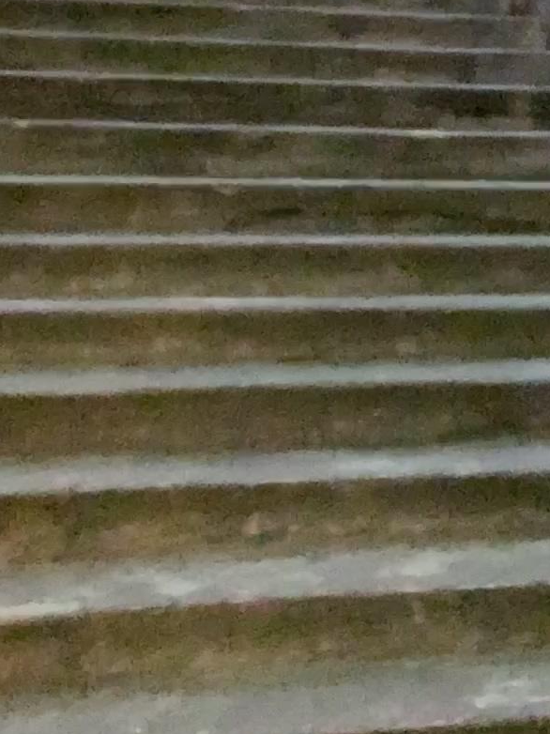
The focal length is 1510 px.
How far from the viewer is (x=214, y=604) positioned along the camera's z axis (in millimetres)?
2993

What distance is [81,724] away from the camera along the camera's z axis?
268 cm

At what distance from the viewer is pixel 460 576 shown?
3083 mm

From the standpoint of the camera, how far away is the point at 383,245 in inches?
167

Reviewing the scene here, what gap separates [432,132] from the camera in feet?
15.9

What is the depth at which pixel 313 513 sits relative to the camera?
3281 mm

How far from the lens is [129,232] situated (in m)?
4.15

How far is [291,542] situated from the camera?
3.18 meters
